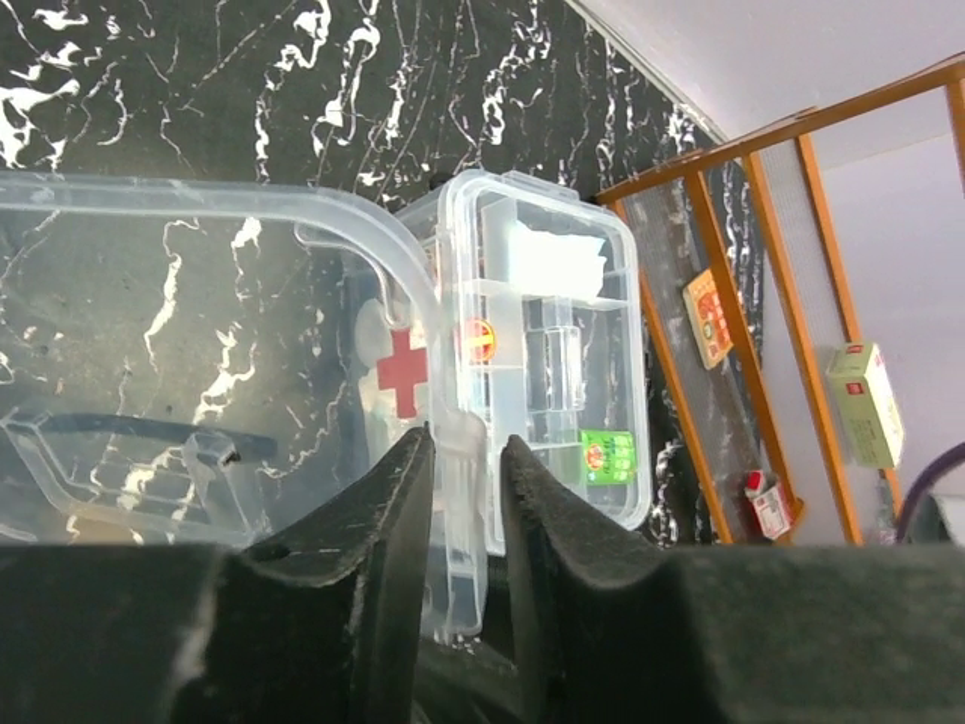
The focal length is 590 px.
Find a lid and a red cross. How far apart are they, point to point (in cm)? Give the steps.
Lid: at (183, 368), depth ≈ 32.7 cm
Red cross: at (403, 370), depth ≈ 35.1 cm
Gap across the image ≈ 12.0 cm
Depth gap = 35.1 − 32.7 = 2.4 cm
Straight-line distance = √(gap across the image² + depth gap²) = √(12.0² + 2.4²) = 12.2 cm
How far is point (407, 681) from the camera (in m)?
0.111
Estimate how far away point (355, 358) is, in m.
0.394
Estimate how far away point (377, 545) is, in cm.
7.9
